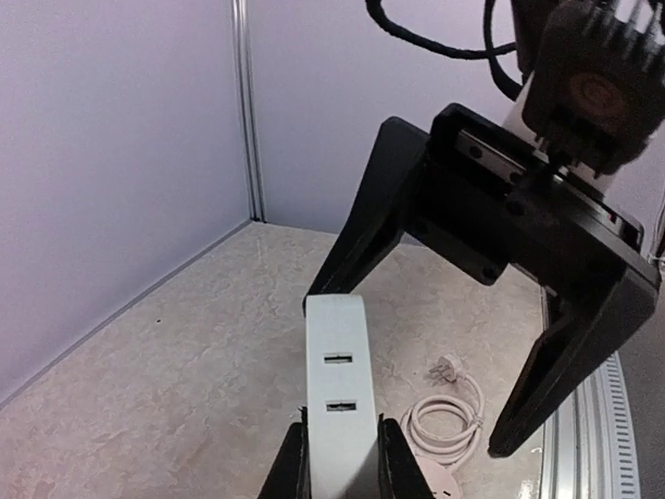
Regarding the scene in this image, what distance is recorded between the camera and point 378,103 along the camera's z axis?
2.661 feet

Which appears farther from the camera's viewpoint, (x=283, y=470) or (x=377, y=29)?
(x=377, y=29)

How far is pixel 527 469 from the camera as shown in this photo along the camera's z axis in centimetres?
33.9

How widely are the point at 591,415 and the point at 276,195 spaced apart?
2.924 ft

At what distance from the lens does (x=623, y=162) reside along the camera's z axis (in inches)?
3.26

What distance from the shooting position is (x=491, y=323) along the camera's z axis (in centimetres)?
57.8

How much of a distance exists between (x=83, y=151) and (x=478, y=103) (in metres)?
0.76

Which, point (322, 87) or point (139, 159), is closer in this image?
point (139, 159)

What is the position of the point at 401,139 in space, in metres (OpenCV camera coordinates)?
(0.026, -0.041, 0.137)

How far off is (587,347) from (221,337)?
0.56 m

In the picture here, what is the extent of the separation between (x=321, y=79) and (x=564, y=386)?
86.7cm

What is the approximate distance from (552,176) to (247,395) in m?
0.45

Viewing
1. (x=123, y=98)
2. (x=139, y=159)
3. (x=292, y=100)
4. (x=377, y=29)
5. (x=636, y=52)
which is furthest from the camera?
(x=292, y=100)

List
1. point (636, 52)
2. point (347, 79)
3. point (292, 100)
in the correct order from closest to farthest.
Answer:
point (636, 52) < point (347, 79) < point (292, 100)

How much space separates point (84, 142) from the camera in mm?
545

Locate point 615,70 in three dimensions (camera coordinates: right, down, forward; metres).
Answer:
(0.061, -0.039, 0.060)

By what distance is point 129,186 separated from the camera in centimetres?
65.9

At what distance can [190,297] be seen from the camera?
0.69m

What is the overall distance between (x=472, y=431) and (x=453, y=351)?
15.3cm

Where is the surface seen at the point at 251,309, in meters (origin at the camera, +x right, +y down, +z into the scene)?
(-0.139, 0.103, 0.648)

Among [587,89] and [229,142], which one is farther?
[229,142]

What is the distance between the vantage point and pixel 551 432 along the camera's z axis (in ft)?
1.24

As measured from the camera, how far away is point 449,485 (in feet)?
1.02
